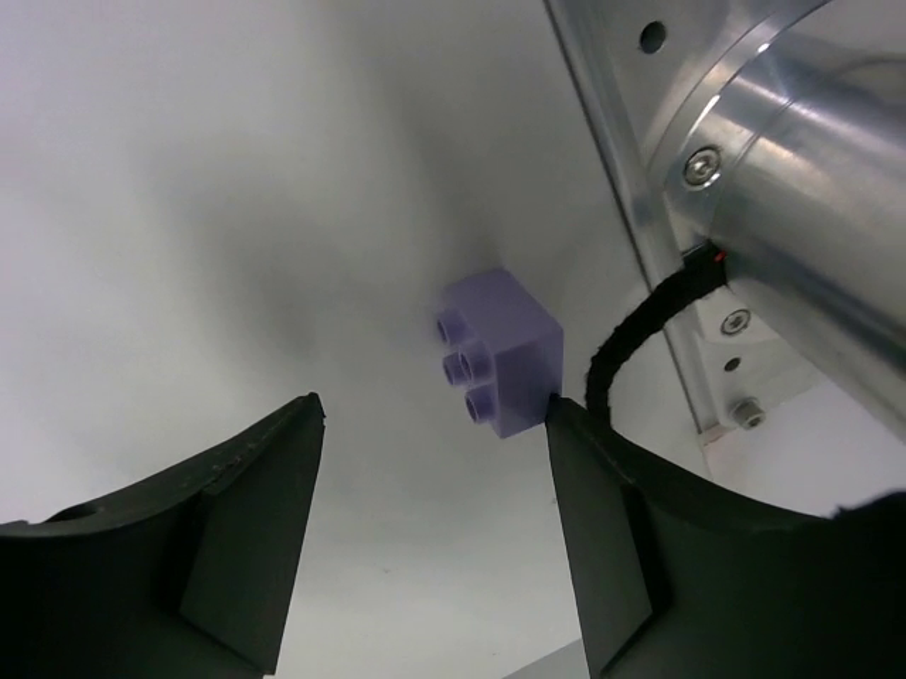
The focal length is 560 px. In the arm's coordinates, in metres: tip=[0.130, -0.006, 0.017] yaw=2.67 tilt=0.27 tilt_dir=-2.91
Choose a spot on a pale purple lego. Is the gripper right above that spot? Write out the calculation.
Pale purple lego: at (504, 343)
Going straight down, the gripper lands at: (419, 354)
Gap right in the picture ≈ 0.016 m
Gap up in the picture ≈ 0.028 m
Picture right, in the arm's axes = (cos(yaw), sin(yaw)) = (cos(2.67), sin(2.67)) = (-0.891, 0.454)
Picture up, in the arm's axes = (-sin(yaw), cos(yaw)) = (-0.454, -0.891)
Move = gap right × picture right + gap up × picture up = 0.016 × (-0.891, 0.454) + 0.028 × (-0.454, -0.891) = (-0.027, -0.018) m
New position = tip + move = (0.130, -0.006) + (-0.027, -0.018) = (0.103, -0.024) m
Length of the move = √((-0.027)² + (-0.018)²) = 0.032 m
Lined up (within 0.02 m)? 0.032 ≥ 0.02, so no
